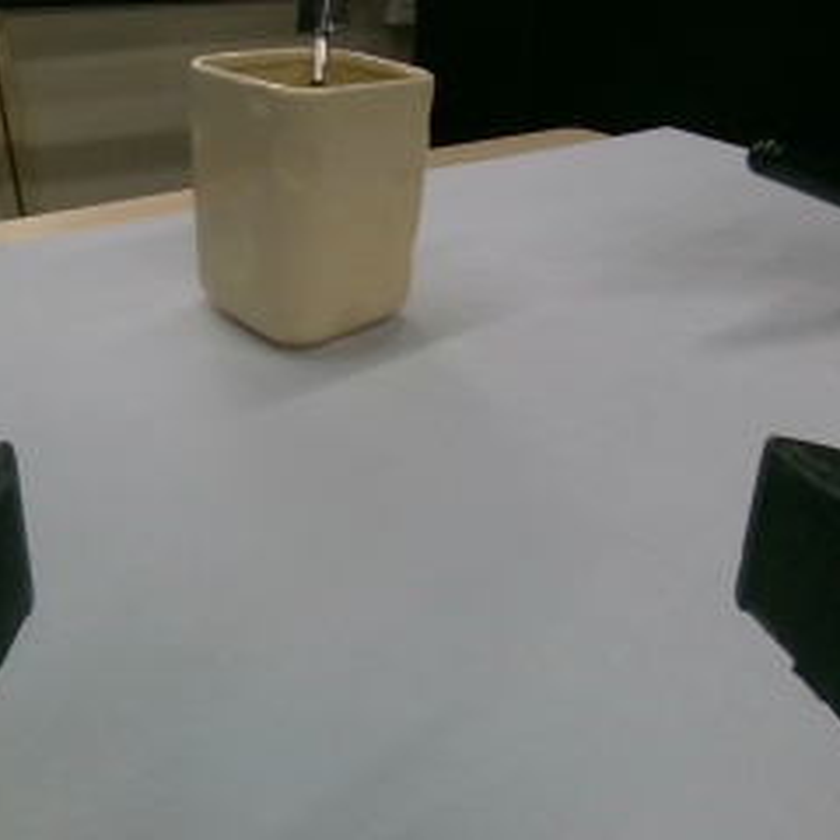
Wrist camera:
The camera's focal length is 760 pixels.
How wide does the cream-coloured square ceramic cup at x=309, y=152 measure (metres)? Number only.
0.097
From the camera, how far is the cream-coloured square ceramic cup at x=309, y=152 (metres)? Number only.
0.280
